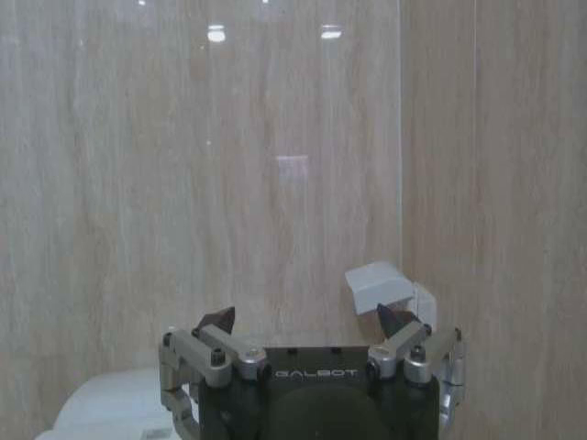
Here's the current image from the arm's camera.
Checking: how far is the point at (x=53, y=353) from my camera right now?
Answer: 0.560 meters
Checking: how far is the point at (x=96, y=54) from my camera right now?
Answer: 0.536 meters
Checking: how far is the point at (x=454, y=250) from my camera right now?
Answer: 0.425 meters
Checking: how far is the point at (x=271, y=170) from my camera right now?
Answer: 0.569 meters
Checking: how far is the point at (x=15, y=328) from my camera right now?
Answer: 0.551 meters
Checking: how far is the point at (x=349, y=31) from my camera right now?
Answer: 0.574 meters
